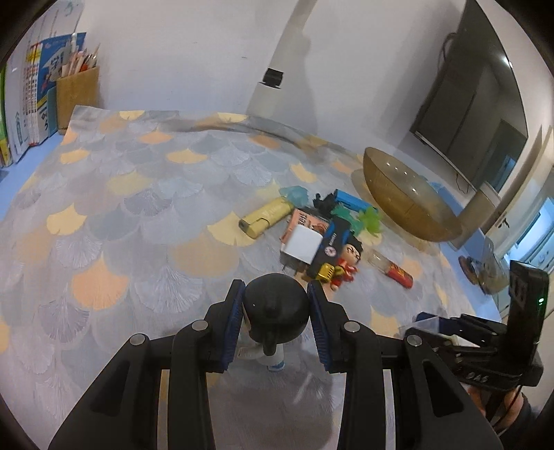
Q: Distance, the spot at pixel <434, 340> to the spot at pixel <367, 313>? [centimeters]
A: 7.9 cm
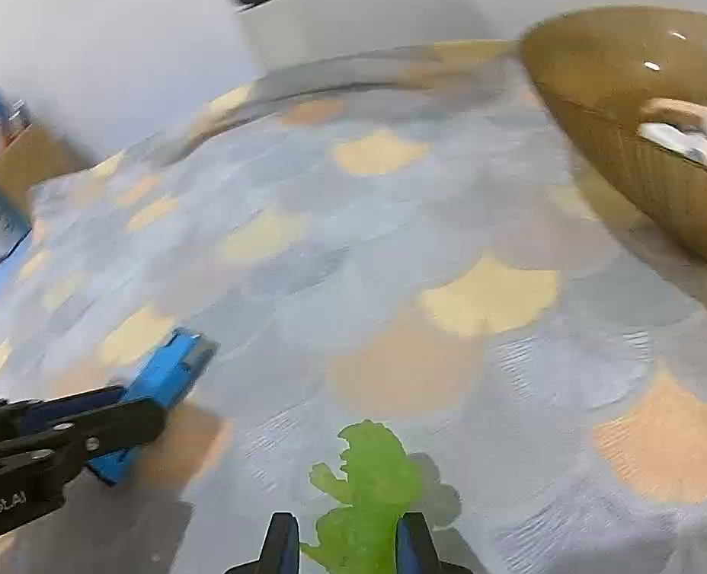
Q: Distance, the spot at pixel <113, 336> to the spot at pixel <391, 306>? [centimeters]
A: 16.8 cm
